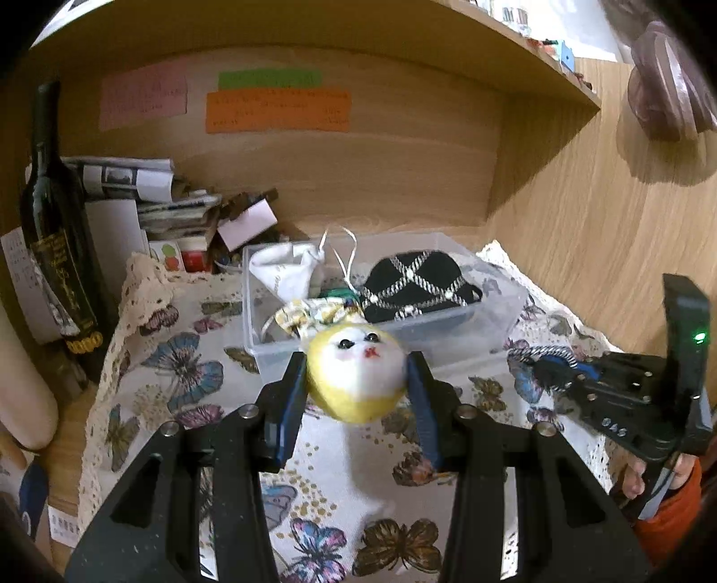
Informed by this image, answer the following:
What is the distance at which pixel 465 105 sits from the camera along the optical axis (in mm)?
389

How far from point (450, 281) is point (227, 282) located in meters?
0.254

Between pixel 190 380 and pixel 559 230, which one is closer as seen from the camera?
pixel 190 380

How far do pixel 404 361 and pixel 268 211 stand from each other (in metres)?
0.273

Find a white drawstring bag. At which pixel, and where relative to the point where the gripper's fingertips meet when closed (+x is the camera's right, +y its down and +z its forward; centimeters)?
(282, 269), offset (-6.6, -5.5, 10.9)

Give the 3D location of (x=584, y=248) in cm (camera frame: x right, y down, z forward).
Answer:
(37.9, -7.4, 34.2)

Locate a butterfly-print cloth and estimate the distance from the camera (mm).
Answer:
[188, 386], 202 mm

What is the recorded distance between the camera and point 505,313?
9.60 inches

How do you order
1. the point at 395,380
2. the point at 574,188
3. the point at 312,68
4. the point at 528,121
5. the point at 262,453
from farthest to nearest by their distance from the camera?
the point at 528,121 > the point at 574,188 > the point at 312,68 > the point at 395,380 > the point at 262,453

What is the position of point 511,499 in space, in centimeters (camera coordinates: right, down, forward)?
(11.1, 14.8, 13.3)

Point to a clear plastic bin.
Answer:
(269,354)

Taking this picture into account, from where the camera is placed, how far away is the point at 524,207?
1.464 feet

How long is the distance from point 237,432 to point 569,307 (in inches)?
20.78

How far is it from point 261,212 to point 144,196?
146mm

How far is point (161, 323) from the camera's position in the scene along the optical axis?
261mm

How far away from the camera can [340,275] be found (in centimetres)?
30.6

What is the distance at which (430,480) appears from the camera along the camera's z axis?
0.160 m

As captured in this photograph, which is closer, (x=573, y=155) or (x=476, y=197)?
(x=573, y=155)

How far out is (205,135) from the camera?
290 mm

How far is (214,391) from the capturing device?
20.5cm

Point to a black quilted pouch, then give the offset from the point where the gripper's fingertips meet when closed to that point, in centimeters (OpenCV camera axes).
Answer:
(417, 283), offset (5.8, -4.4, 13.6)
